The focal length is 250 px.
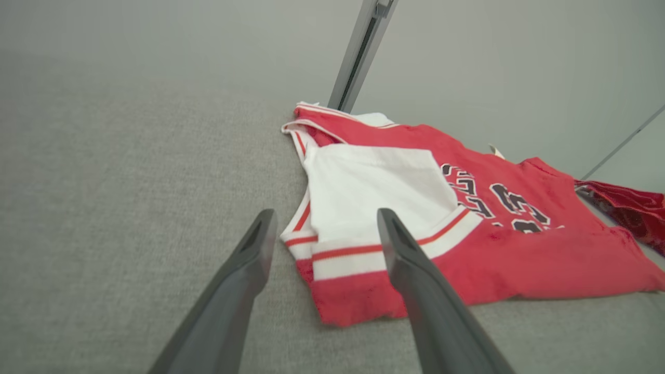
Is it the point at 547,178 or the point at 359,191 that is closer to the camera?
the point at 359,191

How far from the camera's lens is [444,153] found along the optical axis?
0.315 m

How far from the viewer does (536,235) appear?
0.734ft

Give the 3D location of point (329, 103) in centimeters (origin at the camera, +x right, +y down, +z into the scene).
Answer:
(-0.9, -24.1, 63.7)

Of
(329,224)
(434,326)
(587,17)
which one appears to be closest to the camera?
(434,326)

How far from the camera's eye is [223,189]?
0.162 meters

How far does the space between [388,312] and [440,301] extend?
7.2cm

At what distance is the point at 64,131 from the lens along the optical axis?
6.18 inches

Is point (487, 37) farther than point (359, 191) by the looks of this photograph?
Yes

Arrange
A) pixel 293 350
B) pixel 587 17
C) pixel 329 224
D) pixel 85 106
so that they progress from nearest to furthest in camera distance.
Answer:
1. pixel 293 350
2. pixel 329 224
3. pixel 85 106
4. pixel 587 17

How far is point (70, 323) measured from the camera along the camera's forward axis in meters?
0.090

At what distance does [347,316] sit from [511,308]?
0.126 m

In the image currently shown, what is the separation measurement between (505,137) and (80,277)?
0.966m

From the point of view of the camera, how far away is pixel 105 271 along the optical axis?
10.6cm

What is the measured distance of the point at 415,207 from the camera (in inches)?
7.57

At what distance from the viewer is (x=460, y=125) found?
0.731 m

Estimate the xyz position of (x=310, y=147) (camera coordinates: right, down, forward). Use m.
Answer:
(-0.019, -0.043, 0.212)

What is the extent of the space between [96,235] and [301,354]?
11.1 centimetres

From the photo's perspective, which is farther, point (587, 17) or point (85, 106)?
point (587, 17)

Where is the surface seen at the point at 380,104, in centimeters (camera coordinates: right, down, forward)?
(12.3, -24.6, 65.7)

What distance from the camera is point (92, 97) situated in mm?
194

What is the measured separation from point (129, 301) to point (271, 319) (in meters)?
0.060
